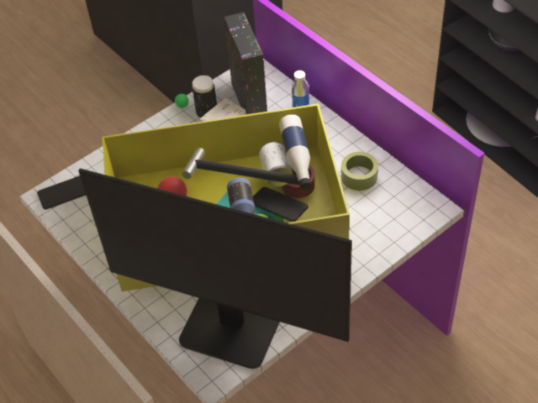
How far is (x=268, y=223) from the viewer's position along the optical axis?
189.9cm

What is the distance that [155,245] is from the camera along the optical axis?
6.976ft

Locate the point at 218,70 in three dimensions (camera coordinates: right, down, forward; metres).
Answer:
(-0.189, -0.488, 3.443)

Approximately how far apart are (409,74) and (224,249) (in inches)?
78.87

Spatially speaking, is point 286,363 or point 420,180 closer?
point 420,180

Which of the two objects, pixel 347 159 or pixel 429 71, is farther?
pixel 429 71

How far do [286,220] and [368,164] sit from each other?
29.4 cm

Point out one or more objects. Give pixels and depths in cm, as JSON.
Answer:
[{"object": "bottle", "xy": [296, 149], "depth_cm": 245.1}]

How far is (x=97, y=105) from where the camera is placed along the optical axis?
3792 mm

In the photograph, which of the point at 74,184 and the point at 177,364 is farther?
the point at 74,184

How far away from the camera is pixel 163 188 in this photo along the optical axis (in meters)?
2.521

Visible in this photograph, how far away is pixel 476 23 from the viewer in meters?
3.342

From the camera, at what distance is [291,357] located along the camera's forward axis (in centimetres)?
300.0

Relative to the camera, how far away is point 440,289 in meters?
2.885

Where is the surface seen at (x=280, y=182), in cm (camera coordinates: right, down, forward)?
(3.1, -5.1, 251.7)

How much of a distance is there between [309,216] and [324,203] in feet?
0.193

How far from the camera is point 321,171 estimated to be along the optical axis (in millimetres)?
2629

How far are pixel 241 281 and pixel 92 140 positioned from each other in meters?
1.733
